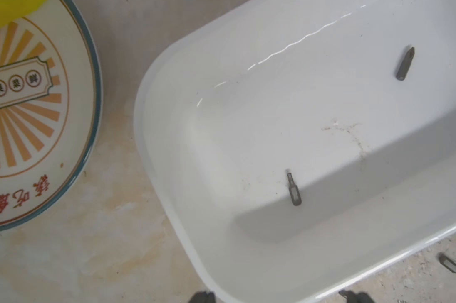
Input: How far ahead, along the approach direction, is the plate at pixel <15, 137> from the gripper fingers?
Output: 13cm
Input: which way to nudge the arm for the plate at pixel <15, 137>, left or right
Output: left
